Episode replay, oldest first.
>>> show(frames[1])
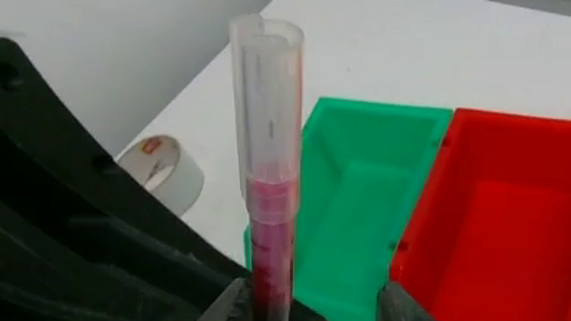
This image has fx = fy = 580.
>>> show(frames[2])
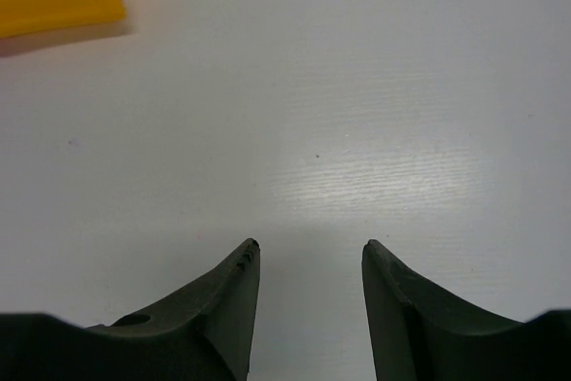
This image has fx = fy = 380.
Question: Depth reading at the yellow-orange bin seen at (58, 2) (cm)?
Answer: It's about 27.6 cm away.

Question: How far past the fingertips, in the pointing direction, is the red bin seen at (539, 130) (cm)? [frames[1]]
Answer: 22.5 cm forward.

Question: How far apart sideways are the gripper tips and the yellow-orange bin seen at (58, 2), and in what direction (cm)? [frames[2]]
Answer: Looks like 18.4 cm left.

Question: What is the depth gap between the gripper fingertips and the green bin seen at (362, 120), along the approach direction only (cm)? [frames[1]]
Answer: 29.3 cm more.

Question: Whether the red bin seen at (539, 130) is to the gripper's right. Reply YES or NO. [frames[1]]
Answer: YES

